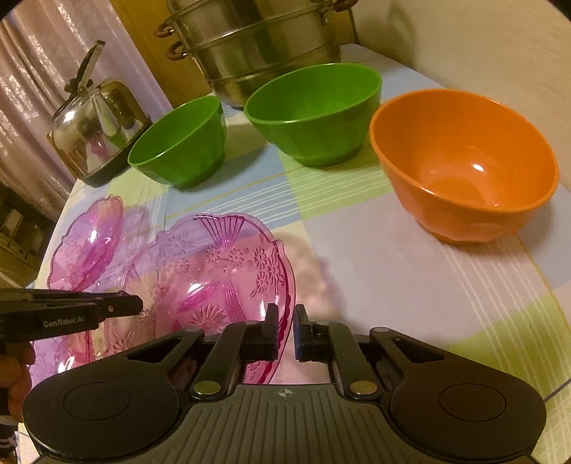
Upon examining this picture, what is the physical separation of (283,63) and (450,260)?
35.4 centimetres

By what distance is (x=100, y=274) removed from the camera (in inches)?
12.15

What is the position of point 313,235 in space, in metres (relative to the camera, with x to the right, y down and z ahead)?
(0.026, -0.008, 0.233)

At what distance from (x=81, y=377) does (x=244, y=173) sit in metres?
0.298

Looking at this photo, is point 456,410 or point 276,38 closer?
point 456,410

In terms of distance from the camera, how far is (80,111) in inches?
14.18

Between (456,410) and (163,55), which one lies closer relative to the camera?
(456,410)

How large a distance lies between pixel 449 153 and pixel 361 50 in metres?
0.454

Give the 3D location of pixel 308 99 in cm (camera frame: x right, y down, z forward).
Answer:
(3.1, -18.5, 29.9)

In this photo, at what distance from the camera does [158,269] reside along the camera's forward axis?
23.8 centimetres

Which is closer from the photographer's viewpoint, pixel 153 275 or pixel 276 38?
pixel 153 275

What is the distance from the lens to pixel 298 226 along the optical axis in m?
0.245

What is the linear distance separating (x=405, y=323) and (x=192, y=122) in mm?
384

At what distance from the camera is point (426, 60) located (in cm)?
32.8

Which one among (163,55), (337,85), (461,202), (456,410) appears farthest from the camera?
(163,55)

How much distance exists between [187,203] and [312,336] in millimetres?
282

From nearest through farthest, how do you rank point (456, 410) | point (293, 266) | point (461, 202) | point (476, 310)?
point (456, 410), point (461, 202), point (476, 310), point (293, 266)

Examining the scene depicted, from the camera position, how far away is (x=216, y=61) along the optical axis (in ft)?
1.128

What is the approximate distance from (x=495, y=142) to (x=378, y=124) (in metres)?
0.116

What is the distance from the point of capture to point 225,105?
47.6 centimetres

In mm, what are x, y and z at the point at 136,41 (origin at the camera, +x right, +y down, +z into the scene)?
(-345, -476, 411)

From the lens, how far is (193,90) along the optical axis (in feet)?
1.823

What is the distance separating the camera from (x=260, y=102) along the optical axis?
27.7cm
